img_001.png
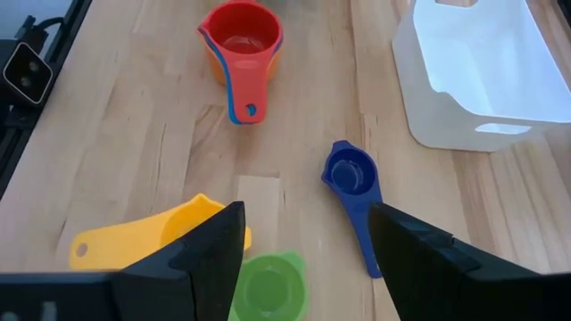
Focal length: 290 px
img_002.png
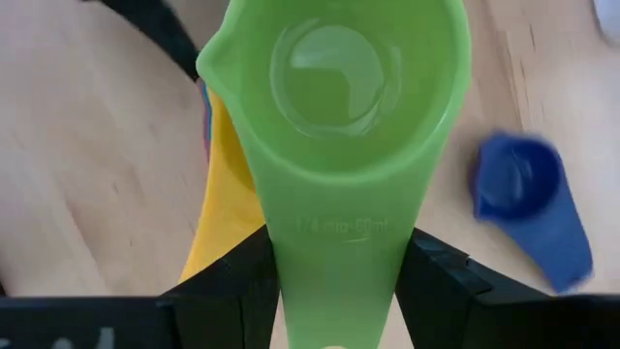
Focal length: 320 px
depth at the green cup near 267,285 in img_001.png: 23.9 centimeters.
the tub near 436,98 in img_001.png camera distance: 29.4 centimeters.
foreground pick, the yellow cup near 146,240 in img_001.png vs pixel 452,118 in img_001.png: The yellow cup near 146,240 in img_001.png.
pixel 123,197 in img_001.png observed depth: 26.6 centimeters.
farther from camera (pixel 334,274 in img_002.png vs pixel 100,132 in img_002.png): Pixel 100,132 in img_002.png.
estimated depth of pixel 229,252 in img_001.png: 8.3 centimeters.
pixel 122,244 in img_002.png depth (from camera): 19.5 centimeters.
